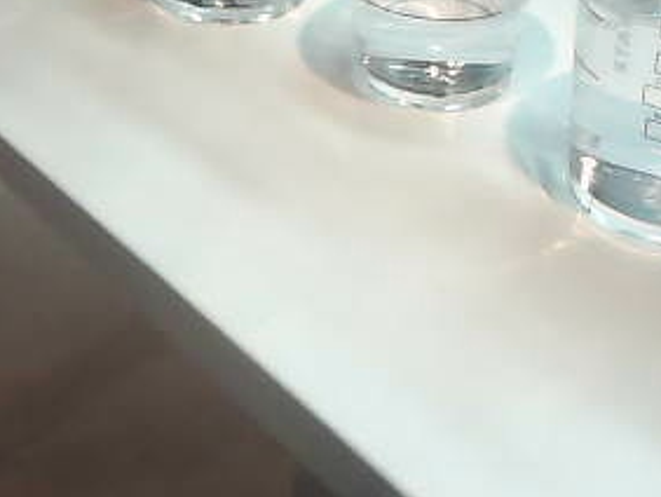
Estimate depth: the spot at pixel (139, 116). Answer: Depth: 15.2 inches.
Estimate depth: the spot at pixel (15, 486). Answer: Depth: 47.9 inches.
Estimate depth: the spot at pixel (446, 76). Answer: Depth: 14.8 inches.
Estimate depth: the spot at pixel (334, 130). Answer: Depth: 14.9 inches.
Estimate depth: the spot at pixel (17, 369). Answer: Depth: 53.0 inches.
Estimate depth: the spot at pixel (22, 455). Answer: Depth: 49.0 inches.
